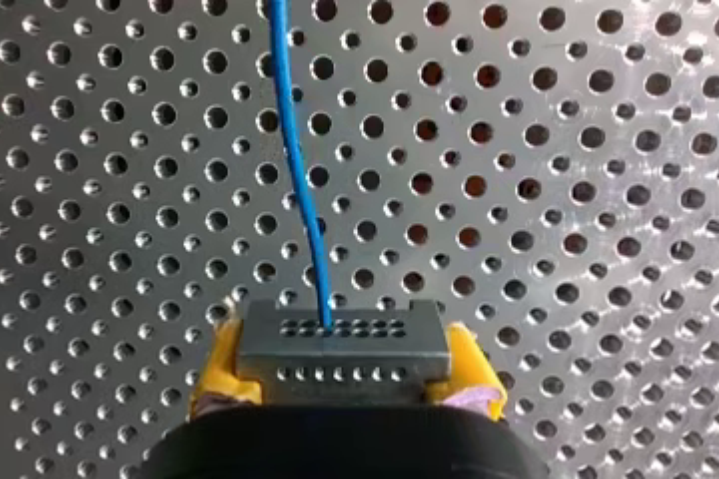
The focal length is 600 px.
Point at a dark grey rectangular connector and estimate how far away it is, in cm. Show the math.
Location: (368, 362)
Opposite edges: (238, 353), (448, 353)
Size in pixels = 448 - 238 = 210 px
Real size ≈ 4.0 cm
Depth = focal length · real size / size in pixels = 600 · 4.0 / 210 = 11.4 cm
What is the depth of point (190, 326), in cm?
25.4
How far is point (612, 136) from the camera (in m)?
0.221
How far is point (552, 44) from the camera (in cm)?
21.5
